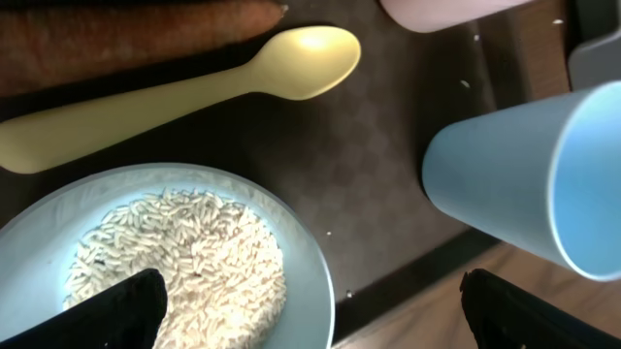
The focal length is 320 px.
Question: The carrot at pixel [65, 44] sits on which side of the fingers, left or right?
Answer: left

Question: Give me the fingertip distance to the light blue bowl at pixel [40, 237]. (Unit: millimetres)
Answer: 88

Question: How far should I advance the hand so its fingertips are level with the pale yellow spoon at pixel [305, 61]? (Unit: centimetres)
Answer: 9.0

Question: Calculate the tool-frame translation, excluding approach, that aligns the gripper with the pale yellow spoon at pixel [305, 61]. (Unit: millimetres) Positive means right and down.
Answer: (-3, -54)

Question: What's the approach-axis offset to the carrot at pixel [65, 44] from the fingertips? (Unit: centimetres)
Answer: 4.9

